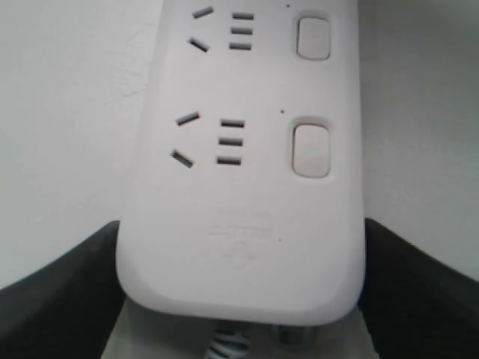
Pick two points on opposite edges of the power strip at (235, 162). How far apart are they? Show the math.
True span ≈ 6.6 cm
Edge pixels: (135, 162), (361, 162)
Apparent span = 361 − 135 = 226 px
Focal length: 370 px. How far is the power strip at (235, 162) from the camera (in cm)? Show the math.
Distance = focal length × true span / apparent span = 370 × 6.6 / 226 = 10.8 cm
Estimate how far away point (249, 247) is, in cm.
9.7
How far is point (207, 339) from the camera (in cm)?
12.3
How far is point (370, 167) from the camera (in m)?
0.146
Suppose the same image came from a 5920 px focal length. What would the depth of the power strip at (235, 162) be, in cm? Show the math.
Distance = focal length × true span / apparent span = 5920 × 6.6 / 226 = 172.9 cm
